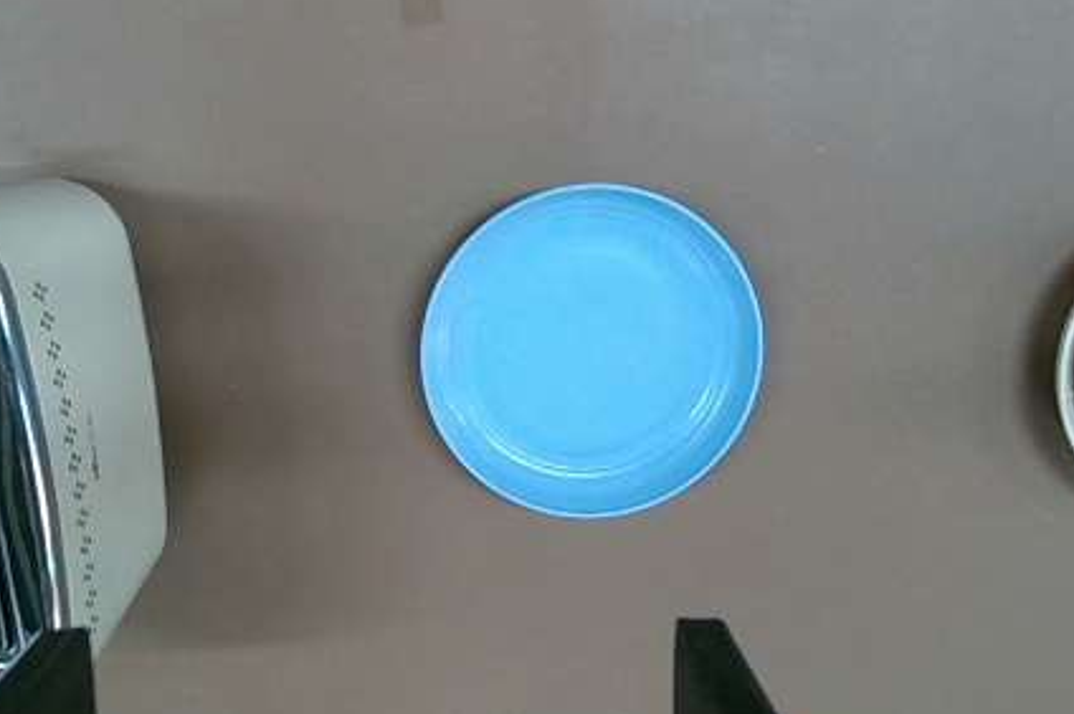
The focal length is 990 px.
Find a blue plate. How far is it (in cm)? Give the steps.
Pixel: (593, 315)
Edges: (421, 350), (761, 350)
Apparent size = 761 - 421 = 340 px
Physical size ≈ 19.8 cm
Distance from the camera = focal length * physical size / apparent size = 990 * 19.8 / 340 = 57.7 cm
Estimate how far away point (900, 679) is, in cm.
63.1
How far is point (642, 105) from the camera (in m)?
0.57
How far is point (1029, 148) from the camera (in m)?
0.58
